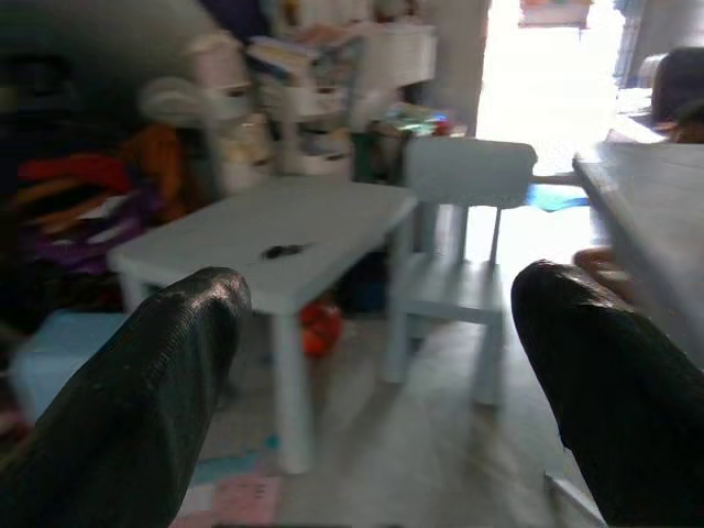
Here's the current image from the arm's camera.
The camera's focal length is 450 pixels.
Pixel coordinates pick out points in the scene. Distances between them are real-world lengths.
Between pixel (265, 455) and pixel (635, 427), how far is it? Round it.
Around 104cm.
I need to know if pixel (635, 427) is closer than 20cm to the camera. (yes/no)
Yes.
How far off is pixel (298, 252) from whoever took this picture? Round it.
Around 94cm.
